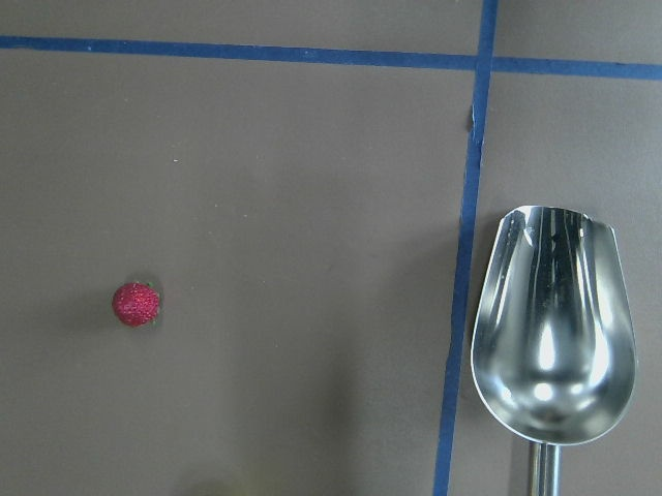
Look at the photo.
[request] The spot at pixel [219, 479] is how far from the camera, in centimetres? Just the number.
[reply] 35.7
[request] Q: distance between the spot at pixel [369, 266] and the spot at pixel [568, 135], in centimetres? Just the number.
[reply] 15.9
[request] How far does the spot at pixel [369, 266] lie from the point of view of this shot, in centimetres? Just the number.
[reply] 33.8
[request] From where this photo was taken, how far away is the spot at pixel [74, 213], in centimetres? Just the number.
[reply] 36.2
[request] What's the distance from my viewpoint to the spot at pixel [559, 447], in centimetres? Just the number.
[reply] 31.9
